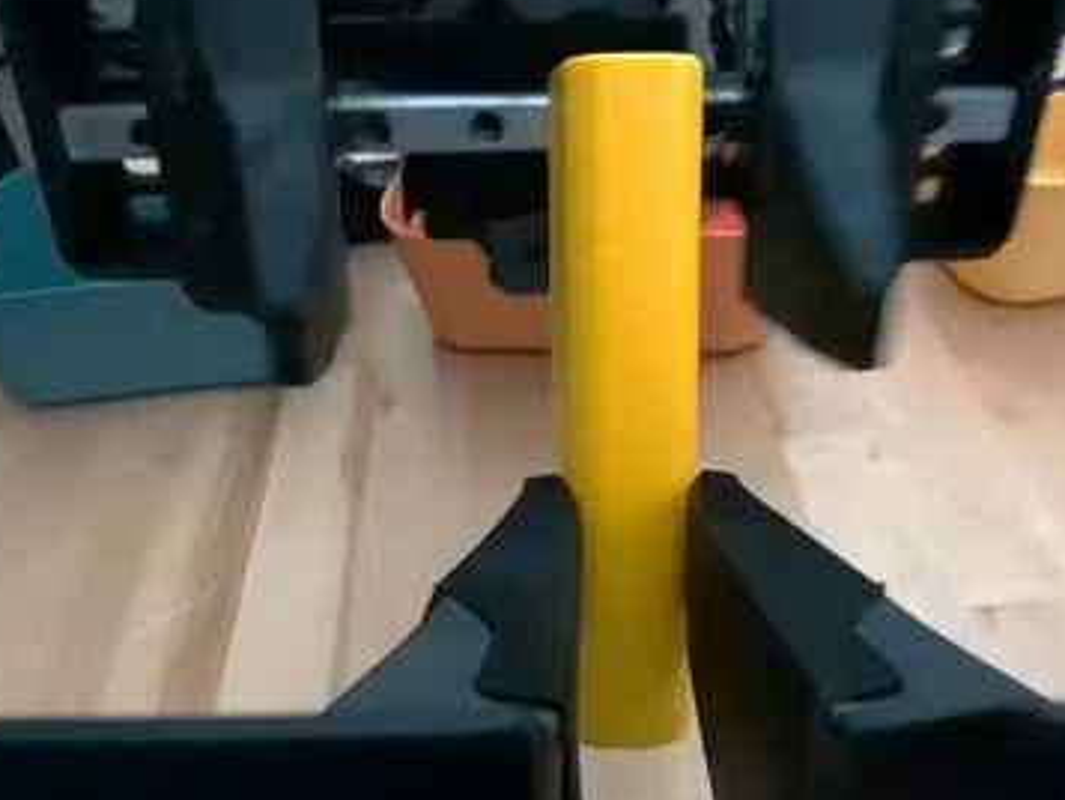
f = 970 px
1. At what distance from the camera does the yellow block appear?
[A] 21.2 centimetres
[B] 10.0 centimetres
B
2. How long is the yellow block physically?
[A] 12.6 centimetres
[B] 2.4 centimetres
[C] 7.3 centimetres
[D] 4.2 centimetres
C
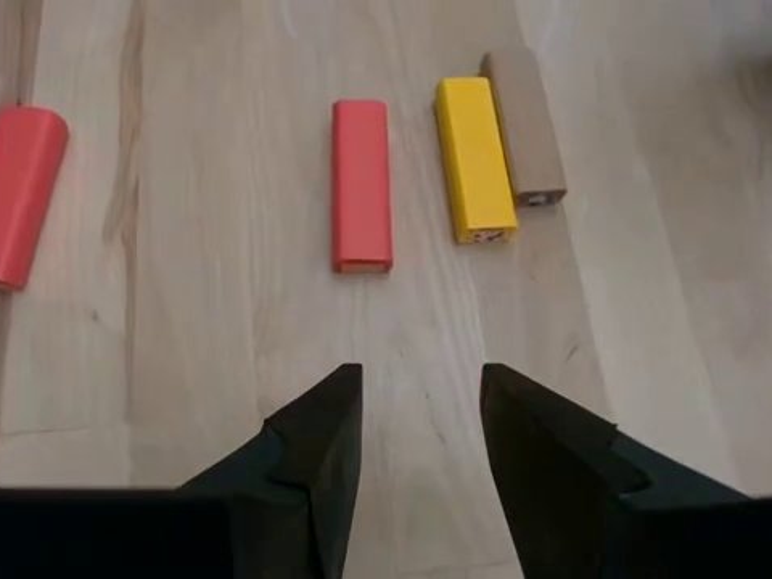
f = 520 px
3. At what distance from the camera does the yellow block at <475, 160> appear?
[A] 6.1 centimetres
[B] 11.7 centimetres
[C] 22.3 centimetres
C
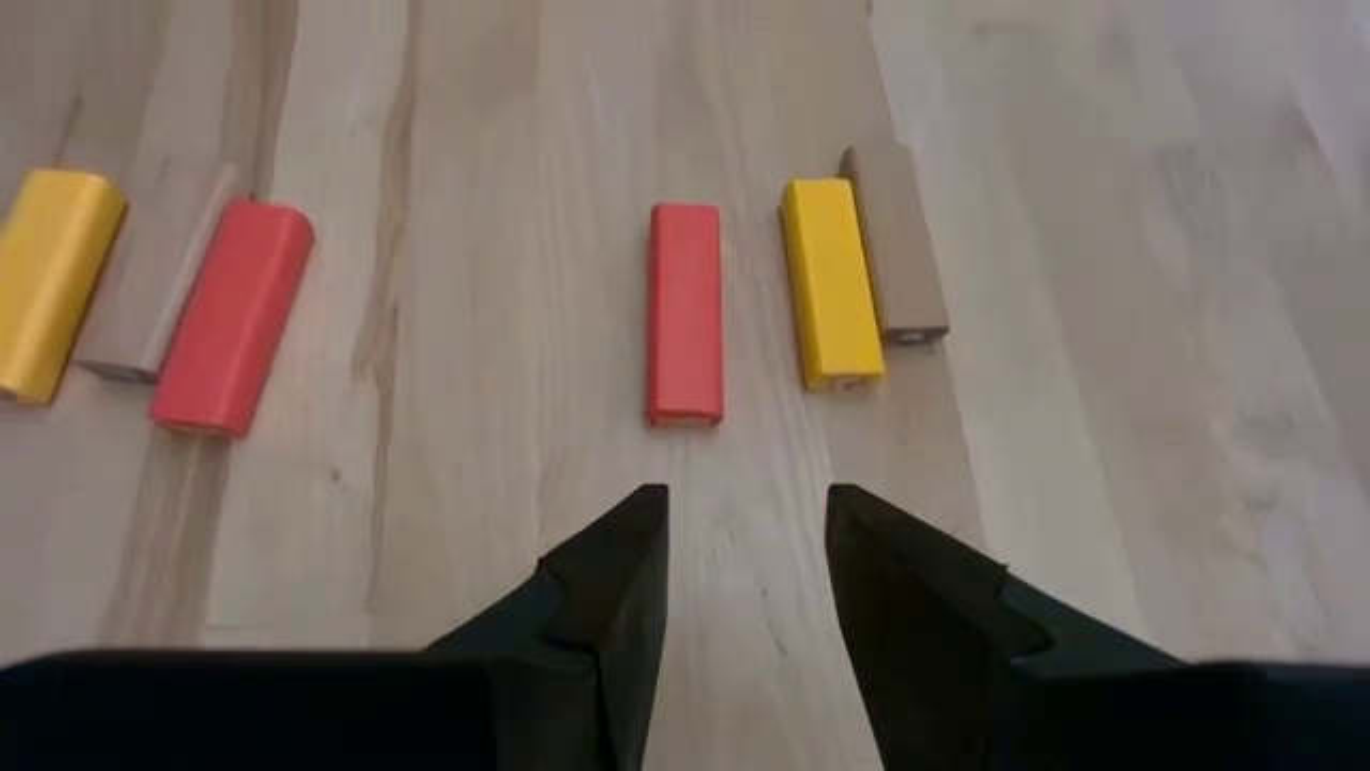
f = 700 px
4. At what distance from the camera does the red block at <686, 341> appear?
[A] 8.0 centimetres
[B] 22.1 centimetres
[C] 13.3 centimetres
B
